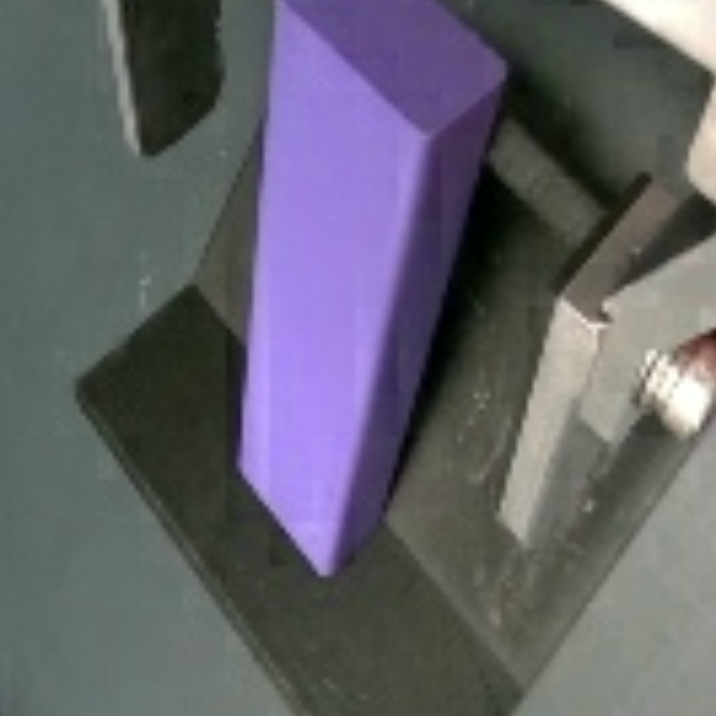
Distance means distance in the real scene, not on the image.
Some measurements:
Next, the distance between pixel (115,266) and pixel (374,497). 4.4 in
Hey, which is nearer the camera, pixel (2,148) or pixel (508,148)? Pixel (508,148)
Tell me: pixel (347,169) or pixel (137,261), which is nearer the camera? Pixel (347,169)
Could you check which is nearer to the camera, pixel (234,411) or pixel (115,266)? Pixel (234,411)
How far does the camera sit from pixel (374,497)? 7.5 in
